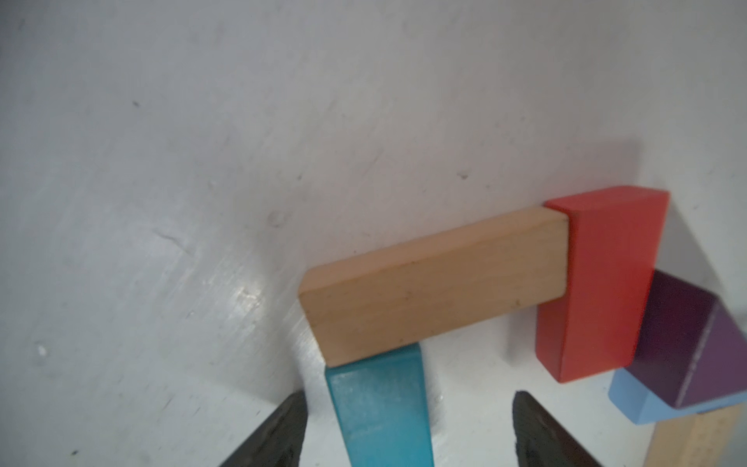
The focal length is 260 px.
fingertip-to-red rectangular block at pixel (587, 323) displacement (centimetres; positive means right and up and forward): 6.6, 2.7, 0.4
sideways move to the teal block at pixel (377, 386) (centimetres; count right as positive): -0.4
lateral and vertical TCP move to the plain tan wooden block at pixel (382, 299) (centimetres; count right and up as positive): -0.2, 4.2
fingertip distance (the light blue rectangular block at pixel (642, 406)) (centimetres): 10.8
